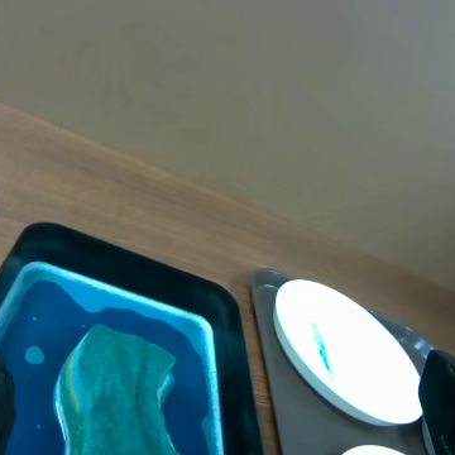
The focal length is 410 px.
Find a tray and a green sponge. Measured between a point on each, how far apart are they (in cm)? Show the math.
Tray: at (319, 431), depth: about 34.3 cm
Green sponge: at (116, 370), depth: about 25.4 cm
Difference in the image plane: about 16.9 cm
Depth difference = 34.3 - 25.4 = 8.9 cm
Straight-line distance = sqrt(difference in the image plane^2 + depth difference^2) = sqrt(16.9^2 + 8.9^2) = 19.1 cm
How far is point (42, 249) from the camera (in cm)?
32.0
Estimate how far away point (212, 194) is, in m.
0.639
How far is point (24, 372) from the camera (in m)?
0.254
